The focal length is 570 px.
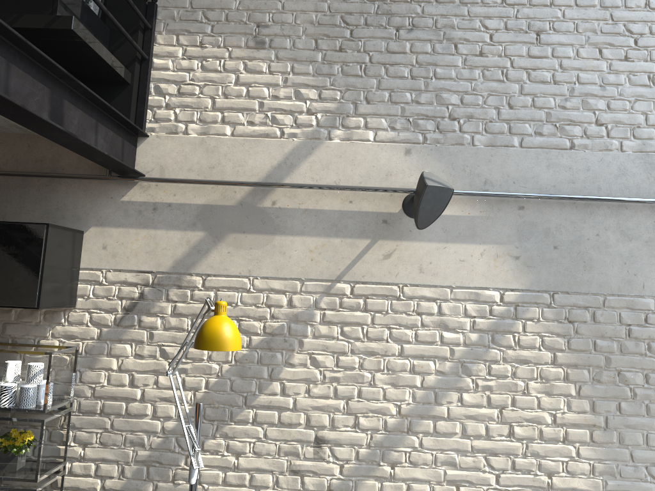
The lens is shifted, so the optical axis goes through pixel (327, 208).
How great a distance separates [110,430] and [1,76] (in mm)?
1947

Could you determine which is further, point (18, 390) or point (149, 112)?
point (149, 112)

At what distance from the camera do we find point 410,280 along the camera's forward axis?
3072 millimetres

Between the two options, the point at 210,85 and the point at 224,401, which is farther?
the point at 210,85

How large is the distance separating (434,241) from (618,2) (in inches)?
69.1

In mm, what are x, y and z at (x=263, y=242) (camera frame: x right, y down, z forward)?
(-355, 187, 3128)

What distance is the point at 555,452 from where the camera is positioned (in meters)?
2.92

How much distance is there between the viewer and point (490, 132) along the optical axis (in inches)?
125

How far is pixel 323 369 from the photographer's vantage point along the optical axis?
302 centimetres

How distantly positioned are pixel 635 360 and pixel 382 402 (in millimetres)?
1349

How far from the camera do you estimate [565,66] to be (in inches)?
126

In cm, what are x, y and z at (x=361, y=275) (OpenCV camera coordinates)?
(19, 36, 308)

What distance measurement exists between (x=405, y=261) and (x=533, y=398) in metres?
0.97

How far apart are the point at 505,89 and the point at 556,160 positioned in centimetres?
49

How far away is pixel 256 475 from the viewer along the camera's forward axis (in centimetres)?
296

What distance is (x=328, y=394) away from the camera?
118 inches

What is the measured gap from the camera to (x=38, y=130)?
2.29 meters

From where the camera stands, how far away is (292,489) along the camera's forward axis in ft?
9.66

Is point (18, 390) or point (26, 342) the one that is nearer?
point (18, 390)

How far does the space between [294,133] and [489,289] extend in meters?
1.38

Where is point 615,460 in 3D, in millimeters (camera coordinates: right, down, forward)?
(1478, 1296, 2910)
